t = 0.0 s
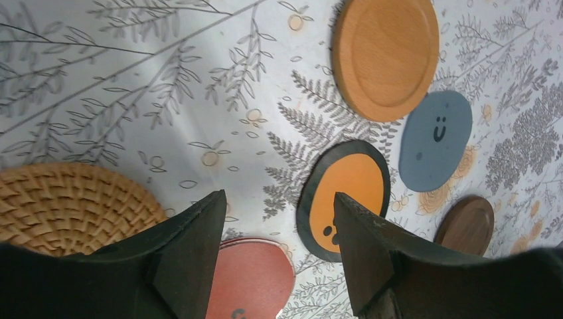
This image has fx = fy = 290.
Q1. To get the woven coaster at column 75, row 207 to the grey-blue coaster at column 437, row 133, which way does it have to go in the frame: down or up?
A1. Up

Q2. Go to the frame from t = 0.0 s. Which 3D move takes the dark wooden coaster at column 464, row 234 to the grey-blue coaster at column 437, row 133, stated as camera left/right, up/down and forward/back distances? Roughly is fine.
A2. Left by 5 cm, then up by 9 cm, then back by 5 cm

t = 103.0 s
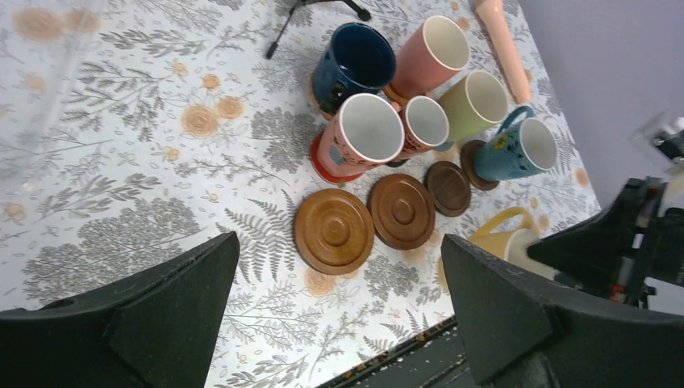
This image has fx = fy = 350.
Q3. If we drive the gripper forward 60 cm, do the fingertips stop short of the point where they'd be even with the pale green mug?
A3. No

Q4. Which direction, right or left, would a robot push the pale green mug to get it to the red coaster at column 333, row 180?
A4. Left

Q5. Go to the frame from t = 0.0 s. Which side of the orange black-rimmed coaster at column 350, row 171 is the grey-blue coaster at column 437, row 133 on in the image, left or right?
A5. Right

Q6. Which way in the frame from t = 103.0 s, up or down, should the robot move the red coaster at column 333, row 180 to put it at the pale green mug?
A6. Up

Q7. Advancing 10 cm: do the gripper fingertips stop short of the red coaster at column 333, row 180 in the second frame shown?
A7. Yes

